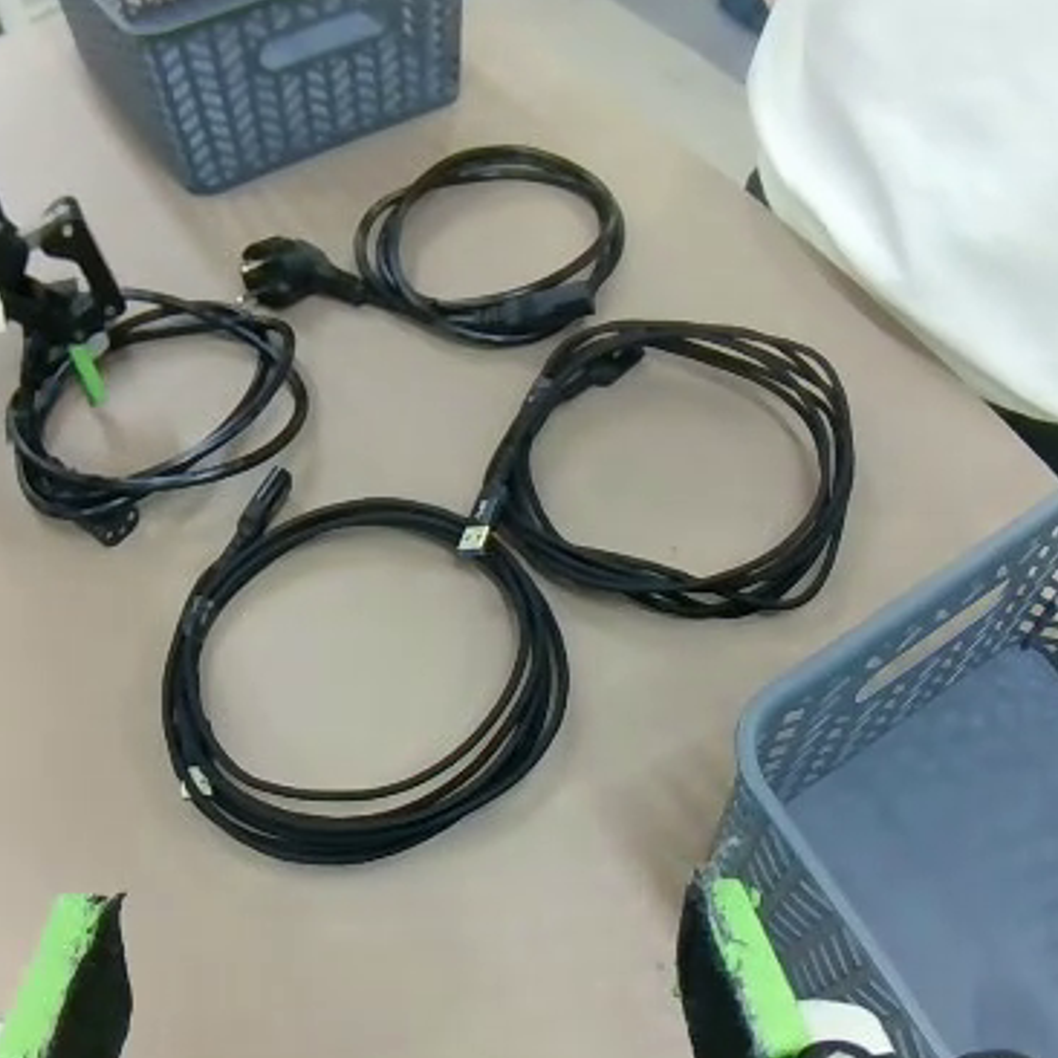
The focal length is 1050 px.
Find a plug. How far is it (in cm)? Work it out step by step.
Position in the image: (284, 273)
Opposite edges: (241, 273), (348, 273)
Span in pixels = 348 - 241 = 107 px
Real span ≈ 5.8 cm
Depth = focal length · real span / span in pixels = 1050 · 5.8 / 107 = 56.9 cm
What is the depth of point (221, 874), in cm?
40.1
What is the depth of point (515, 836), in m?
0.401
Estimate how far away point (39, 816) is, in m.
0.419
